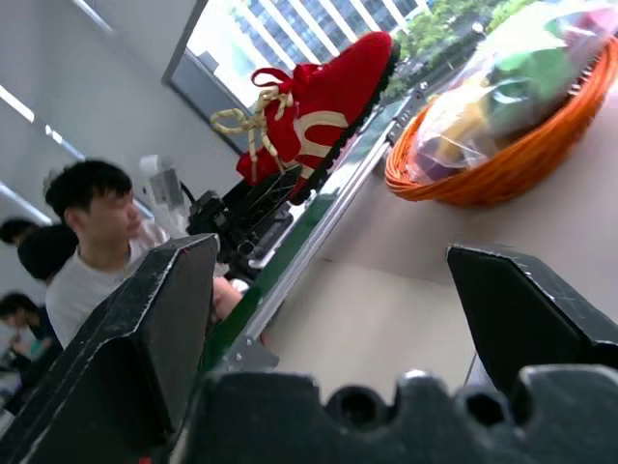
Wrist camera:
- hey which is further back, the spot at column 153, row 440 or the spot at column 260, row 436
- The spot at column 153, row 440
- distance from camera to the spot at column 165, row 251? Give it in cm. A rough figure will do. Spell it out.
- Eight centimetres
- Would you say the spot at column 481, row 335 lies more than 16 centimetres from where the camera is? Write 1 for yes and 0 for no.
- 0
- The spot at column 260, row 436 is how far from the spot at column 129, row 212? Give it in cm. A rough figure will do. Spell it out.
- One hundred four centimetres
- So is the spot at column 73, row 282 further from the camera than 200 centimetres, would you say? Write 1 for yes and 0 for no.
- 0
